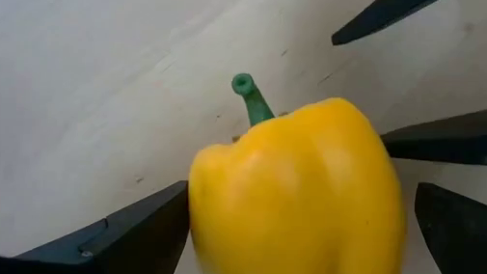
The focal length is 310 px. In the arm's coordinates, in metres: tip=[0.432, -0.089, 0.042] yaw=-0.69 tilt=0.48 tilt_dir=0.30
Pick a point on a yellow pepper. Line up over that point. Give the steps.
Yellow pepper: at (291, 205)
Where the gripper would land: (294, 195)
Gap right in the picture: about -0.010 m
Gap up in the picture: about 0.001 m
Picture right, in the arm's axes = (cos(yaw), sin(yaw)) = (cos(-0.69), sin(-0.69)) = (0.771, -0.637)
Picture up, in the arm's axes = (-sin(yaw), cos(yaw)) = (0.637, 0.771)
Move = gap right * picture right + gap up * picture up = -0.010 * (0.771, -0.637) + 0.001 * (0.637, 0.771) = (-0.007, 0.007) m
Target = tip + move = (0.432, -0.089) + (-0.007, 0.007) = (0.425, -0.082) m
Distance to move = sqrt((-0.007)^2 + 0.007^2) = 0.010 m
Lined up before moving (within 0.02 m)? 0.010 < 0.02, so yes
